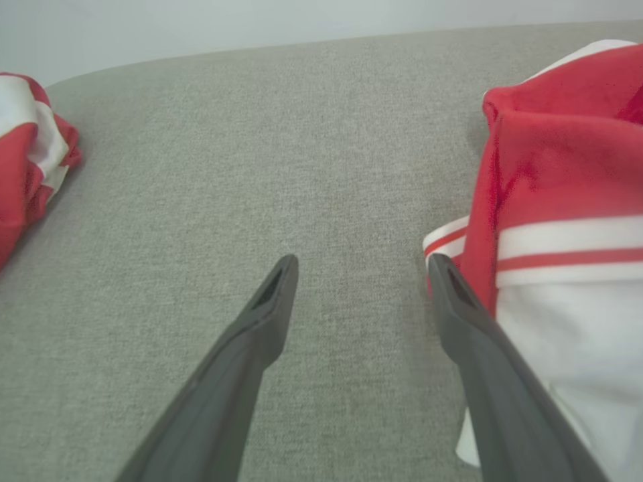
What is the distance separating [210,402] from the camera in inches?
2.60

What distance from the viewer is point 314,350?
0.475ft

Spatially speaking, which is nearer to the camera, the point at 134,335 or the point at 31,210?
the point at 134,335

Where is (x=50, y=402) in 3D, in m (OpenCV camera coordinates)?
(-0.127, 0.076, 0.159)

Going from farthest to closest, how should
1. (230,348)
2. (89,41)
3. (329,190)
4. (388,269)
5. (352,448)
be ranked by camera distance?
(89,41) > (329,190) > (388,269) > (352,448) > (230,348)

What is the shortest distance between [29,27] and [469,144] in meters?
0.624

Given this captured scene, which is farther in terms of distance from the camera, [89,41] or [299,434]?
[89,41]

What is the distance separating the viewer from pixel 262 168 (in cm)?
21.3

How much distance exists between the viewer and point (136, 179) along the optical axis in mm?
233

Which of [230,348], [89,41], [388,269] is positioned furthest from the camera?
[89,41]

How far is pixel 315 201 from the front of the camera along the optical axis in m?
0.190

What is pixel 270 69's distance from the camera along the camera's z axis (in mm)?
286

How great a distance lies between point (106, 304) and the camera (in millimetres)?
181

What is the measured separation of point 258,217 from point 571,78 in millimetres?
181

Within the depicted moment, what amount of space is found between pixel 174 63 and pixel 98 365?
28.4 centimetres

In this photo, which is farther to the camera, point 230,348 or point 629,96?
point 629,96

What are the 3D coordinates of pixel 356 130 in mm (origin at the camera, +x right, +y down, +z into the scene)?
(24, -73, 217)

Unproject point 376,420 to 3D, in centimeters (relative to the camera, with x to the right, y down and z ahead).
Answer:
(2.2, 7.3, 12.6)

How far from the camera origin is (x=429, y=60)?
0.831ft

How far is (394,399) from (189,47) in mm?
547

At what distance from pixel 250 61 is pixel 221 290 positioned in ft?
0.743

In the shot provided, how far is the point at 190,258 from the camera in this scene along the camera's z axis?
18.5cm

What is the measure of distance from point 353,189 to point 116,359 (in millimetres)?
148
